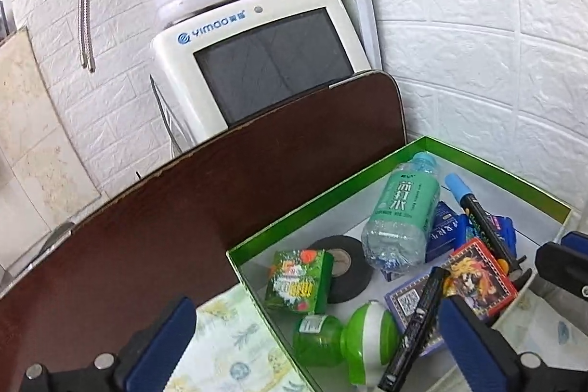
Pulling the green-rimmed box at (498, 176) toward the side edge of the photo it's closest to: left or right? Right.
Would the centre of the photo get closer to the green-rimmed box at (498, 176) if the green-rimmed box at (498, 176) were nudged slightly rightward? No.
